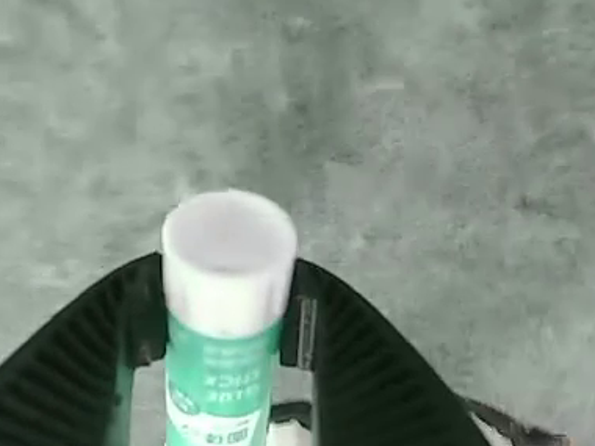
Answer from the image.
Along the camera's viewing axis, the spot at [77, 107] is 6.1 inches out.
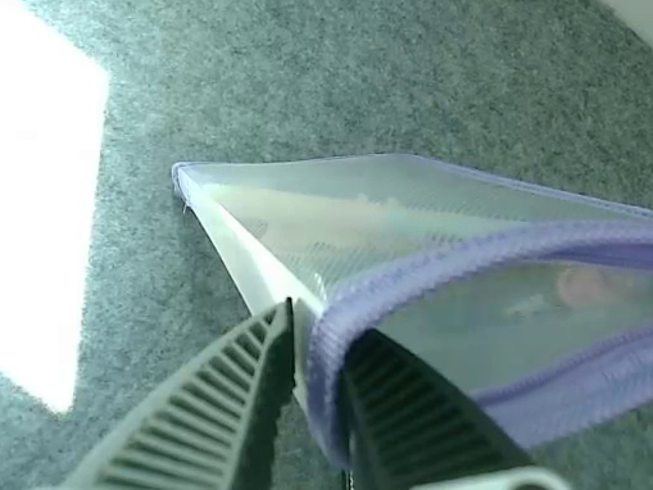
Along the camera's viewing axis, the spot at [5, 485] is 9.4 inches out.
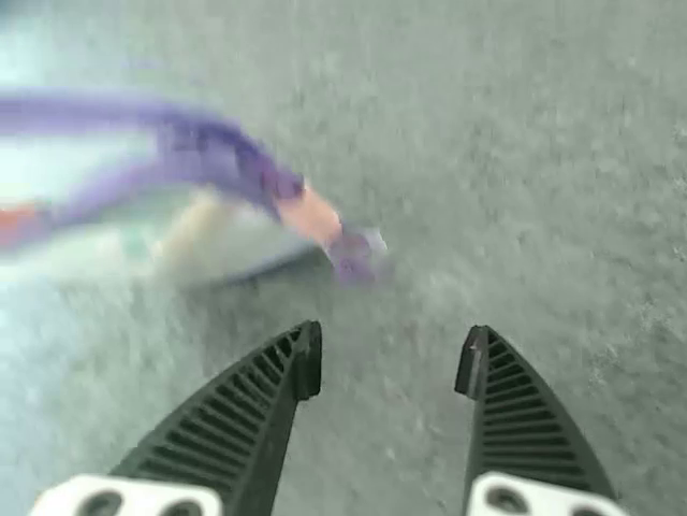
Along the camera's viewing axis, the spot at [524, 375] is 4.2 inches out.
